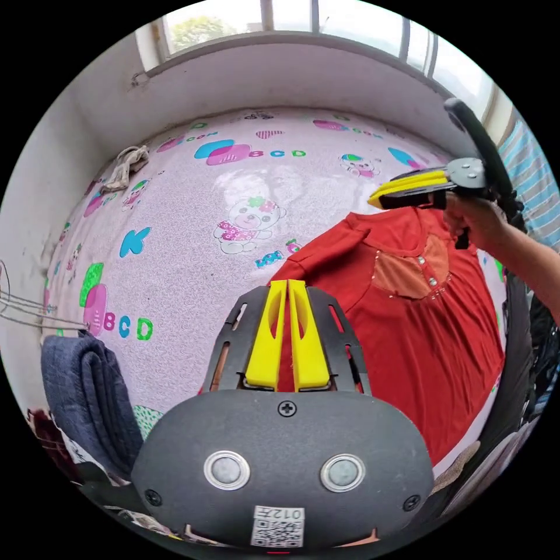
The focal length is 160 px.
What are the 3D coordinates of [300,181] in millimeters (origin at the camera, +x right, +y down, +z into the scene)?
(37, -212, 297)

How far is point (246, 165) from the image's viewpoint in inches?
12.54

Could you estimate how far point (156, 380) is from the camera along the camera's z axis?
6.92 inches

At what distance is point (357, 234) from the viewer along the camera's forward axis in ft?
0.762

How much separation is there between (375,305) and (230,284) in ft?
0.676

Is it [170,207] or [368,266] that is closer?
[368,266]

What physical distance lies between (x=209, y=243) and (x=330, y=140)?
18.49 inches

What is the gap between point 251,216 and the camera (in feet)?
0.866

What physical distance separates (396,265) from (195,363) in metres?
0.336

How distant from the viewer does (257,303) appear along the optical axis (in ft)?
0.323

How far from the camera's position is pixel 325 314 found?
9.1 cm

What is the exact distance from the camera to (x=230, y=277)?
8.96 inches

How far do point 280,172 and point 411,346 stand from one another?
405mm

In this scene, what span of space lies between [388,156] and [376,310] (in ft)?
1.684

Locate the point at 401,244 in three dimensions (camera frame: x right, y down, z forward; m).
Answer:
(0.214, -0.074, 0.246)

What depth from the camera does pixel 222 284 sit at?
0.737 ft

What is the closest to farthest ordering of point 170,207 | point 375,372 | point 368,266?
point 375,372 < point 368,266 < point 170,207

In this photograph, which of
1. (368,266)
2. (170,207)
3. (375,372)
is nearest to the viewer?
(375,372)

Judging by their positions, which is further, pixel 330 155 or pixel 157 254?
pixel 330 155

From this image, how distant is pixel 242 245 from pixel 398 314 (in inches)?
10.19

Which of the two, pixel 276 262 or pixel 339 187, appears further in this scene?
pixel 339 187

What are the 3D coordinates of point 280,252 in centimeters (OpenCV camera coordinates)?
(-0.3, -4.8, 24.1)

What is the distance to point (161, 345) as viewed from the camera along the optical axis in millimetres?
194
